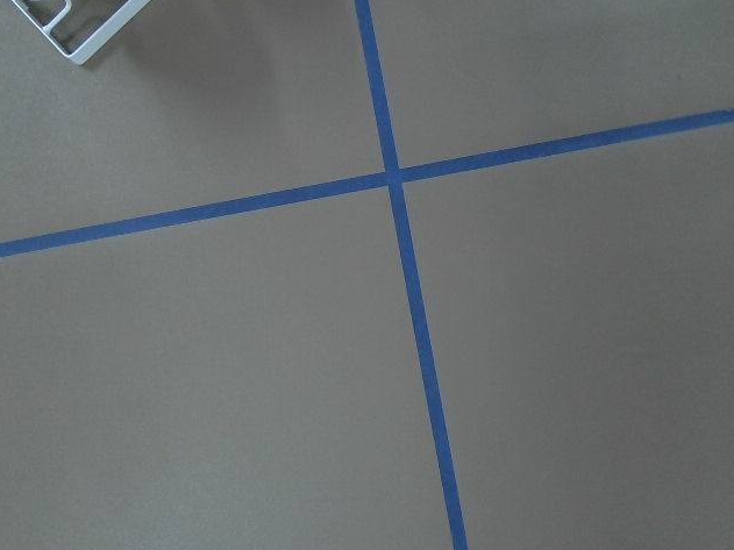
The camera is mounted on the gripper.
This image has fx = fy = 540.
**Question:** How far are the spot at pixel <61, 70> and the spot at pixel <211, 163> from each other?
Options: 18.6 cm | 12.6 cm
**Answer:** 12.6 cm

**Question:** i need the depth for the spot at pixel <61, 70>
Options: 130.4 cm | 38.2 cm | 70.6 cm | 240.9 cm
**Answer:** 38.2 cm

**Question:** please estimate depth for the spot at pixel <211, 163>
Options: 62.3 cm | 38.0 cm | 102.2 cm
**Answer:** 38.0 cm

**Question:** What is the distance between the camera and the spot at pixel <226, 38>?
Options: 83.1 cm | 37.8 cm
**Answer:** 37.8 cm

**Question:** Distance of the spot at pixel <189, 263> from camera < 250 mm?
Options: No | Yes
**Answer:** No

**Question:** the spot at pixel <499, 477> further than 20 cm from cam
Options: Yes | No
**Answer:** Yes

